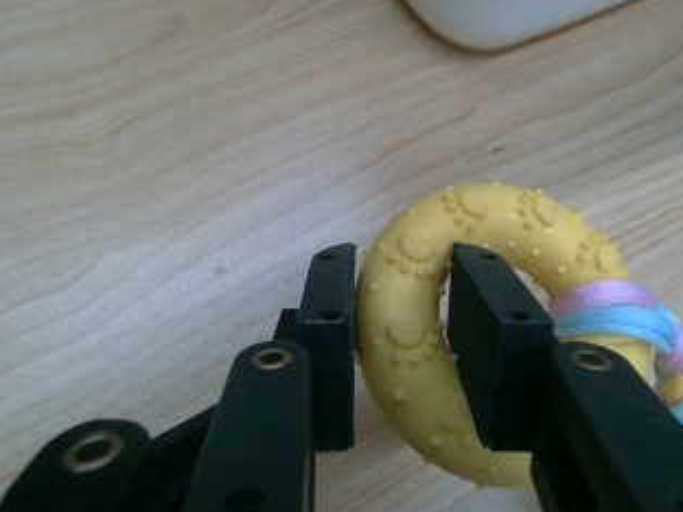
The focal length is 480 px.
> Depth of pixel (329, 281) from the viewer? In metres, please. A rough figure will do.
The camera is 0.09 metres from pixel (329, 281).
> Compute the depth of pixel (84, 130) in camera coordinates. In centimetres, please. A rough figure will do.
The depth is 18 centimetres.
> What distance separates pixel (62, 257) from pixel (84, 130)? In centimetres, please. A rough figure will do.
Straight line: 5 centimetres.
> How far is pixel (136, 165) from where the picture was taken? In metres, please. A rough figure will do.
Maybe 0.18 metres.
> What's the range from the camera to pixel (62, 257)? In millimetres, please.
Looks like 161 millimetres.
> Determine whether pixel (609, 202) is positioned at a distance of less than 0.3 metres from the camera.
yes
